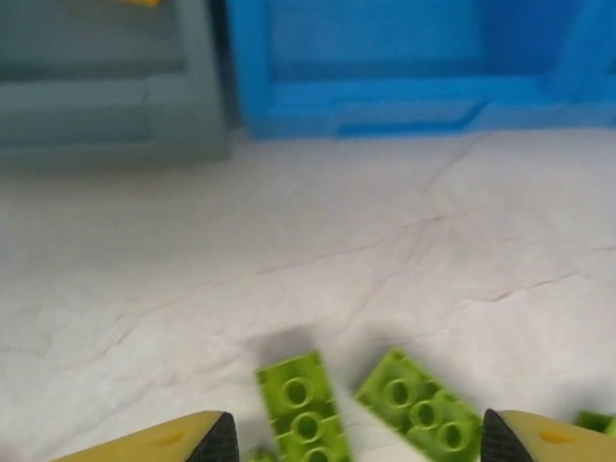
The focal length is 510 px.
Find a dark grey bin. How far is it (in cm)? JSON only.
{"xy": [95, 87], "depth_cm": 20.8}
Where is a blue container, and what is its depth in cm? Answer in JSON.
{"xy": [372, 31], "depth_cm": 29.3}
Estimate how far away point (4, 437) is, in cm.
23.2
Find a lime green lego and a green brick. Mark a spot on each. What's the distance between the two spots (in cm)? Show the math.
Lime green lego: at (402, 393), depth ≈ 23.9 cm
Green brick: at (315, 452), depth ≈ 22.8 cm
Difference in the image plane ≈ 4.6 cm
Depth difference = 23.9 - 22.8 = 1.1 cm
Straight-line distance = √(difference in the image plane² + depth difference²) = √(4.6² + 1.1²) = 4.7 cm
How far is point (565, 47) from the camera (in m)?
0.221
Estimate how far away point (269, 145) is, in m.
0.275
